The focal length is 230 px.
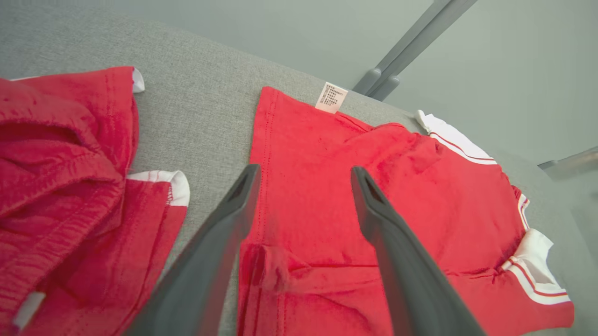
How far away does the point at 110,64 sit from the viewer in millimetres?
179

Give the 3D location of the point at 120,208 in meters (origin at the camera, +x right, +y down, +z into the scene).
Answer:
(-0.098, 0.027, 0.122)

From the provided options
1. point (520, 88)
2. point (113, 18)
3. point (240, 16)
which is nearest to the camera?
point (113, 18)

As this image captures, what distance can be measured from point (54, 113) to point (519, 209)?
521mm

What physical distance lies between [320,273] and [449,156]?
25.7cm

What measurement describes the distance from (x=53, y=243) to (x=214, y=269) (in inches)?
3.65

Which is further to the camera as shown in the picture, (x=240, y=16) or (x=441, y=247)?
(x=240, y=16)

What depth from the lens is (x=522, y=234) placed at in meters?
0.309

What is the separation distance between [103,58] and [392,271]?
248mm

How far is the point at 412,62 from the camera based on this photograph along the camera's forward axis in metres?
0.572

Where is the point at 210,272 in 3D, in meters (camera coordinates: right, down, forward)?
(-0.024, 0.031, 0.062)

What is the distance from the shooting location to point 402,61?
1.864ft

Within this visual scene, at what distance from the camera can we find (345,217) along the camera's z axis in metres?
0.201

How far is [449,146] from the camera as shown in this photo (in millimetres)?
328

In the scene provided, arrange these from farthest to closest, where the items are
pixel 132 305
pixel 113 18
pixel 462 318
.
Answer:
pixel 113 18 → pixel 132 305 → pixel 462 318

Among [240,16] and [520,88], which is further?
[520,88]

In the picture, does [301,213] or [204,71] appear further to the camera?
[204,71]

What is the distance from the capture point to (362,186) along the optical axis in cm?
9.1

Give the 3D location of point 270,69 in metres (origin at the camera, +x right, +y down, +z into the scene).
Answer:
(-0.032, -0.104, 0.260)

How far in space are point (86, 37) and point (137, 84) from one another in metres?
0.070

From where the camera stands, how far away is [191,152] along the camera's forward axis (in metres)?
0.174

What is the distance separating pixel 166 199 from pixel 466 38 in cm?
66.7

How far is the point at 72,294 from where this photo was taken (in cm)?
10.6
